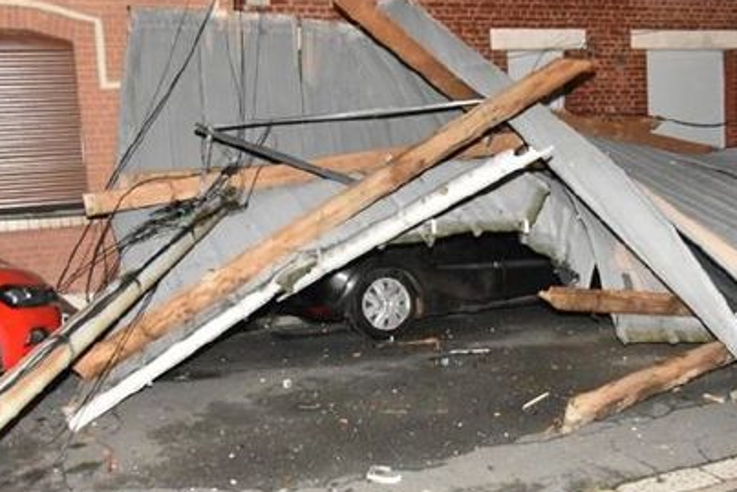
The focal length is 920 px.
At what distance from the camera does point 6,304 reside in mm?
7455

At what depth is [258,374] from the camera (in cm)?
812

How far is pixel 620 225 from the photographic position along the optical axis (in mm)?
6556

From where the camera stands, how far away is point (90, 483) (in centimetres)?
575

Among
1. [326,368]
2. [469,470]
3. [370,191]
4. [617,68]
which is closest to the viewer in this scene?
[469,470]

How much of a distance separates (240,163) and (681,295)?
12.6ft

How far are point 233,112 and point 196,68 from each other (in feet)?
1.63

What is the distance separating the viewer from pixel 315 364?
27.5 feet

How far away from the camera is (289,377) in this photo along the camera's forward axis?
7.96m

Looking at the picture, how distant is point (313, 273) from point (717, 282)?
3283 mm

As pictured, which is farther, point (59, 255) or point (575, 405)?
point (59, 255)

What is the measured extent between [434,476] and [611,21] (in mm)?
9603

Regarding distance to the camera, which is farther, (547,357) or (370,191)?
(547,357)

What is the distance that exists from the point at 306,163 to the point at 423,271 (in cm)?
210

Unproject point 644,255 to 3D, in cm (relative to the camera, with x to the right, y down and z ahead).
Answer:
(198, 7, 650)

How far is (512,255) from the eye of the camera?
9.45 m

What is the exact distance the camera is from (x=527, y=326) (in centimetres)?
955

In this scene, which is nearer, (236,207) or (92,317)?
(92,317)

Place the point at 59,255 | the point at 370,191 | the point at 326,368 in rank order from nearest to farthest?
1. the point at 370,191
2. the point at 326,368
3. the point at 59,255

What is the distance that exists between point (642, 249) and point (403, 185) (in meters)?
1.85

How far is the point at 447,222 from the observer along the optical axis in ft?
26.2

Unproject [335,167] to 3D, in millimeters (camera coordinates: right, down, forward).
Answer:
(-282, -680, 7983)

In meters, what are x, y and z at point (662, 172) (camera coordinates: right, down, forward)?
(2.68, -0.67, 8.25)
